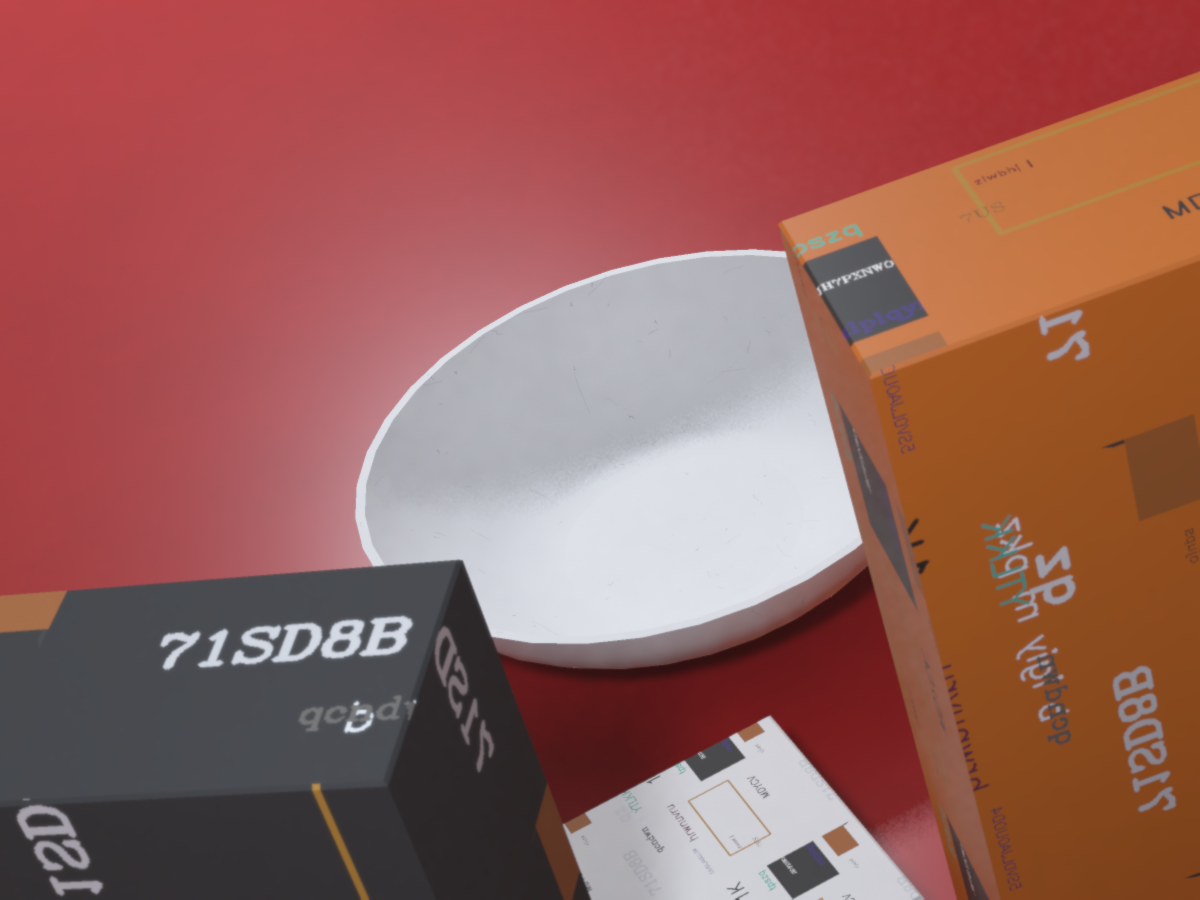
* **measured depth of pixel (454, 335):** 39 in.
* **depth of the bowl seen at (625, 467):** 35 in.
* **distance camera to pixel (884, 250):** 22 in.
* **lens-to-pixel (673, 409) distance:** 35 in.
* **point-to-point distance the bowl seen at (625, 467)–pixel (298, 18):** 16 in.
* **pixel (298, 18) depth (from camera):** 48 in.
